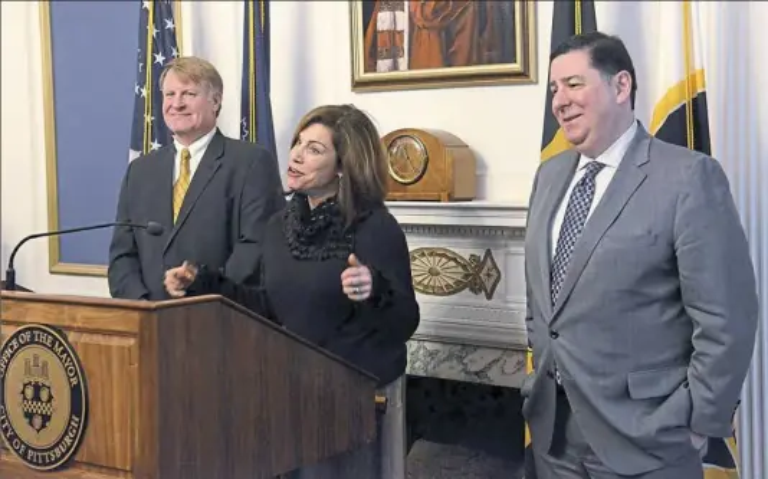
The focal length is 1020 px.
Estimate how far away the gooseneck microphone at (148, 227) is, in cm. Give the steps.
Edge pixels: (3, 284), (160, 224)
Actual size across the line of sight ≈ 40.9 cm
Size in the image = sqrt((160 - 3)^2 + (284 - 224)^2) = 168 px
Distance = focal length * actual size / size in the image = 1020 * 40.9 / 168 = 248.3 cm
